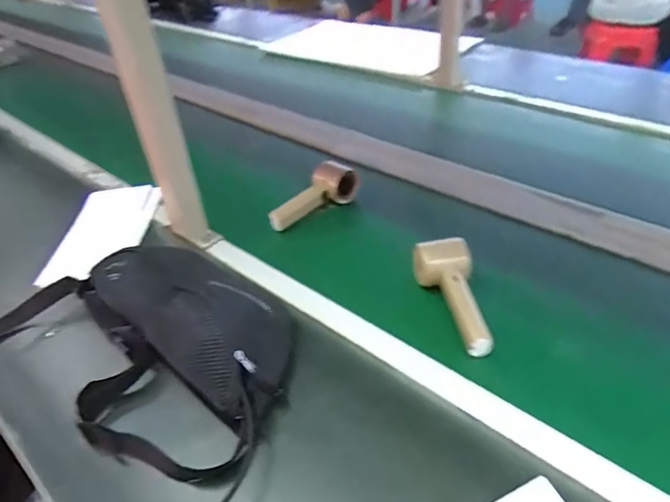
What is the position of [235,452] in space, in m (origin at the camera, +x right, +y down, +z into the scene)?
(-0.092, 0.185, 0.428)

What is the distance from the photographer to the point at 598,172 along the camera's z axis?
1062mm

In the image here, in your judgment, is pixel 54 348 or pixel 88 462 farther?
pixel 54 348

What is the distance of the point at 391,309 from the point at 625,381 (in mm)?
324

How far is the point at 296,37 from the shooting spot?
1.44 meters

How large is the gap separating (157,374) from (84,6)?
2268 millimetres

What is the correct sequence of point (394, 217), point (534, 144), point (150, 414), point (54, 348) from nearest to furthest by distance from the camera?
point (150, 414)
point (54, 348)
point (394, 217)
point (534, 144)

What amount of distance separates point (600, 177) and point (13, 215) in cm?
135.2

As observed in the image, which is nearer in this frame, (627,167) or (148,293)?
(148,293)

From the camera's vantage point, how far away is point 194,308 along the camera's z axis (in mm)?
496

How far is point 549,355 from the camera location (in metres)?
0.56

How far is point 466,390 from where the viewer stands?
1.549 feet

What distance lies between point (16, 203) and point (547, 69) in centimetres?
134.0

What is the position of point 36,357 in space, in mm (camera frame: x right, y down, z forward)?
(-362, 129, 565)

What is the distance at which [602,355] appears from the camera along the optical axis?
0.55m

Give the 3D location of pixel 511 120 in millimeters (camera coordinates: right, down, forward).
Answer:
(419, -309, 1104)

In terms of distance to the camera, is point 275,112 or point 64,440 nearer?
point 64,440

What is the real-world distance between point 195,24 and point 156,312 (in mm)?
1520

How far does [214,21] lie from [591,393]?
167.4 centimetres

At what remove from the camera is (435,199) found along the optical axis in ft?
2.36

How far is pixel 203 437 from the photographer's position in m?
0.45

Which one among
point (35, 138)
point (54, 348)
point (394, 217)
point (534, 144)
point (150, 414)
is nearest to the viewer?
point (150, 414)

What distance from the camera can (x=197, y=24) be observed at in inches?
65.98
